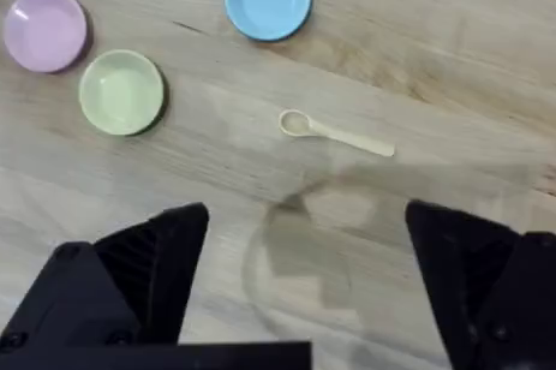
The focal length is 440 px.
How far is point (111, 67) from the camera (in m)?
0.413
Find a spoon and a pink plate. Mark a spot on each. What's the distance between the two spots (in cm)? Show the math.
Spoon: pixel (334, 133), depth ≈ 40.8 cm
Pink plate: pixel (47, 29), depth ≈ 41.6 cm
Offset in the image plane ≈ 29.0 cm
Depth offset = 41.6 - 40.8 = 0.8 cm
Straight-line distance = √(offset in the image plane² + depth offset²) = √(29.0² + 0.8²) = 29.0 cm
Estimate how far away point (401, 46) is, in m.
0.408
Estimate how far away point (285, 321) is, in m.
0.410
